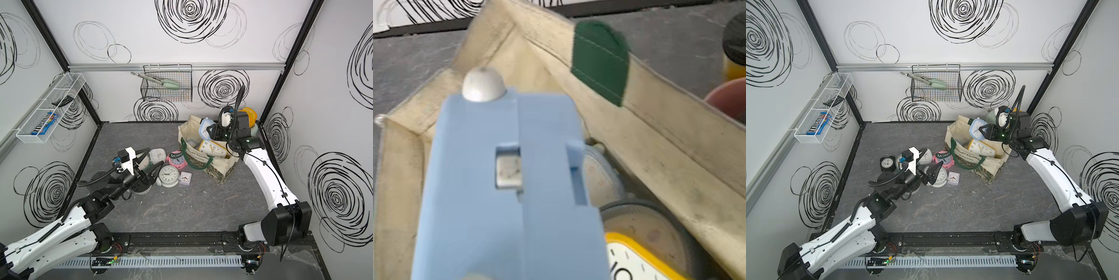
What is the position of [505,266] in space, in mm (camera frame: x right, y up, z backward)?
(-11, -22, -73)

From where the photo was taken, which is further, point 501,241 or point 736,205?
point 736,205

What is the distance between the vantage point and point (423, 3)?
25.25 inches

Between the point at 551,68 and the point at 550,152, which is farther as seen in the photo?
the point at 551,68

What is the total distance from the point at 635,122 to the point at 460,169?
5.70 inches

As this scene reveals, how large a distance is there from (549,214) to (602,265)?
13 millimetres

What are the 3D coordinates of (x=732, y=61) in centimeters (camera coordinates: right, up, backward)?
(13.5, 6.0, -32.3)

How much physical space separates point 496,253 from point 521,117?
0.113 ft

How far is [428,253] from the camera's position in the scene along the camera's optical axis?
73 mm

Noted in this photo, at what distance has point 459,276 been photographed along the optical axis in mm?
71

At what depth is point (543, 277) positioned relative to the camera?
7.2cm

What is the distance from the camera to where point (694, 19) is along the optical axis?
45.6 centimetres

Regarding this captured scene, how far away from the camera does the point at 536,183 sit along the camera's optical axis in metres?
0.084

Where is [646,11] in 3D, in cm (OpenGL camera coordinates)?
(10.5, 15.3, -49.1)

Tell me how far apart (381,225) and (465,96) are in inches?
6.00

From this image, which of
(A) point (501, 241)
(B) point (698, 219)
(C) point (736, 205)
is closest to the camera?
(A) point (501, 241)

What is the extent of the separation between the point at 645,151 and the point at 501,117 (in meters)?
0.144

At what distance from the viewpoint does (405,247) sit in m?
0.224

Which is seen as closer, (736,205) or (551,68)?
(736,205)

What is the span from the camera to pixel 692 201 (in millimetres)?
218

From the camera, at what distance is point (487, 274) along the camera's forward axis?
0.071 m

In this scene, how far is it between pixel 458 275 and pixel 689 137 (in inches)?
5.63

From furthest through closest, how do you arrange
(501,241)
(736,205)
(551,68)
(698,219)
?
(551,68)
(698,219)
(736,205)
(501,241)
